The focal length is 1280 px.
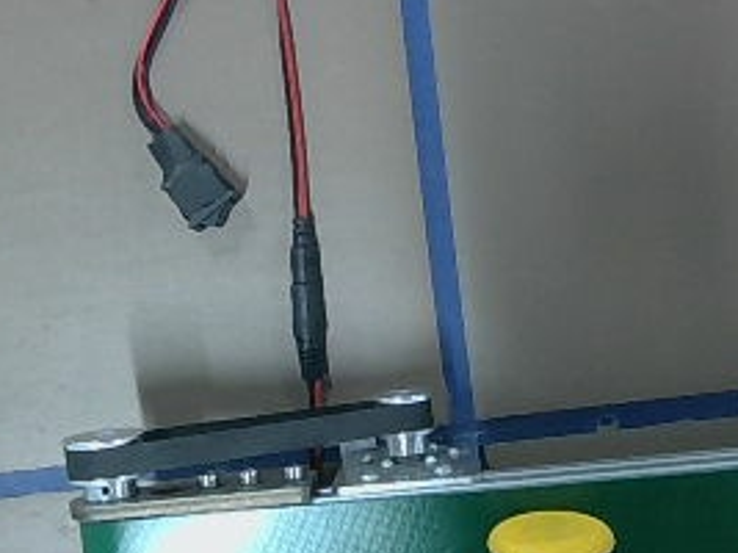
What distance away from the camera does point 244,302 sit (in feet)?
1.59

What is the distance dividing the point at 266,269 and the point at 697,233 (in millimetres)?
161

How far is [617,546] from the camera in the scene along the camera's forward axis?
0.41 meters

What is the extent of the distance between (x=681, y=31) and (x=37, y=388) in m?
0.28

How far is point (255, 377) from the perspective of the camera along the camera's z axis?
0.49 metres

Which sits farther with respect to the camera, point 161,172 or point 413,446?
point 161,172

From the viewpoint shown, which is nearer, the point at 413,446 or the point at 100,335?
the point at 413,446

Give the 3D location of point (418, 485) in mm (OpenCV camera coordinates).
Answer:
(16, 68, 415)

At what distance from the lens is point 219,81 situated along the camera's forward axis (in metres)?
0.48

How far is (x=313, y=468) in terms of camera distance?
1.435ft

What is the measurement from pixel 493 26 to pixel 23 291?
20.2cm

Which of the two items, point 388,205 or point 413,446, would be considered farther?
point 388,205

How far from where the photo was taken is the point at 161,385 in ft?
1.60

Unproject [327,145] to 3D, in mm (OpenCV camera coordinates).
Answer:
(-15, -49, 479)

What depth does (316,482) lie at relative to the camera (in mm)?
431

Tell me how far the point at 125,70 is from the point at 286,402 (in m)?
0.14

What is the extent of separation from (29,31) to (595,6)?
8.22 inches

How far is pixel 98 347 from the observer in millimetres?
488

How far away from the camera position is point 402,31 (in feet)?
1.56

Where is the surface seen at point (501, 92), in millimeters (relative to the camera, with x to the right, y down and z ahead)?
(49, -67, 475)

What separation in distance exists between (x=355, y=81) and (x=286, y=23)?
33mm
